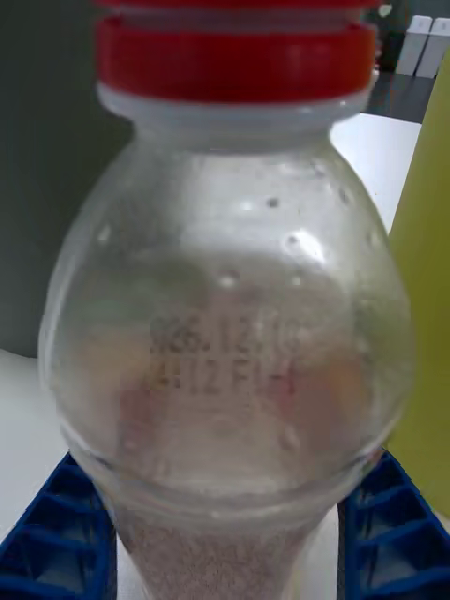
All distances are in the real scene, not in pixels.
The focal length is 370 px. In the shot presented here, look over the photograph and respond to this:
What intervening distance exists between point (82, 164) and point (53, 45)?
45 mm

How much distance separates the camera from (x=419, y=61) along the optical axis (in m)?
2.280

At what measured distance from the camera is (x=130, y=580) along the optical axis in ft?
0.515

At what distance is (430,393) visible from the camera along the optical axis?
0.154 metres

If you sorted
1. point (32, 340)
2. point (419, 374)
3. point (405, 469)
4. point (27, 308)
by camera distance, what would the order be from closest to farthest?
point (419, 374), point (405, 469), point (27, 308), point (32, 340)

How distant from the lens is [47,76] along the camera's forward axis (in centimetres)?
13.3

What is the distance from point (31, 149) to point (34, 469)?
0.157 m

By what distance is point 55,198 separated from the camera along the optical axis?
167 mm

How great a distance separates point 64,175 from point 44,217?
0.92 inches

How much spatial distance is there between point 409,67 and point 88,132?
285.7cm

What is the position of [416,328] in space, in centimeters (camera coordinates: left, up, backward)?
(-8.0, -1.1, -15.0)

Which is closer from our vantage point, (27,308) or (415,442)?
(415,442)

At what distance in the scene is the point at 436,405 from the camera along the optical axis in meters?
0.154

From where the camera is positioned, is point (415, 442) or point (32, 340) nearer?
point (415, 442)

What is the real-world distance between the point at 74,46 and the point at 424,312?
0.165m

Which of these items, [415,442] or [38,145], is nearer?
[38,145]

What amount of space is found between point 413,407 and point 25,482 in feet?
0.633

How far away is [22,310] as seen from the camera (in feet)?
0.693

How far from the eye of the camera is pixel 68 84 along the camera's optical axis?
13.8cm

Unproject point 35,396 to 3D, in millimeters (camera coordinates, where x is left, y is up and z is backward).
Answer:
(114, -57, -225)

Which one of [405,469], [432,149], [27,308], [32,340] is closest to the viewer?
[432,149]

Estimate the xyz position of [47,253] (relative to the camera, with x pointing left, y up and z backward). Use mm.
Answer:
(88, 25, -186)

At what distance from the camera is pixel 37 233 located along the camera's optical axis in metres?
0.176
